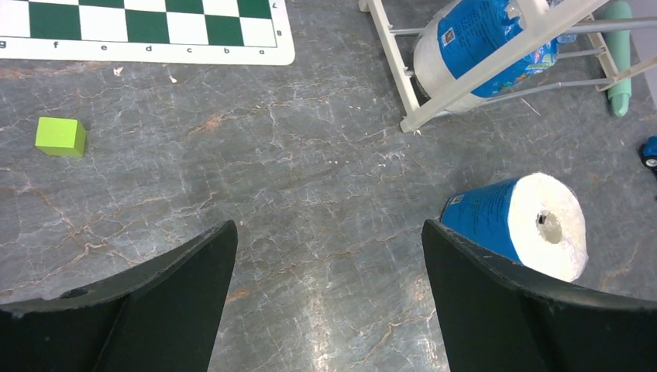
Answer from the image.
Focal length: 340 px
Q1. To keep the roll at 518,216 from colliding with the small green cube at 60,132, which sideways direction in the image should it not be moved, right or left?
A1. left

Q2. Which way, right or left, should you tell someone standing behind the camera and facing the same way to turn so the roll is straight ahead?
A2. right

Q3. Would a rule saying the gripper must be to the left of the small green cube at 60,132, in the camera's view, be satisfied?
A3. no

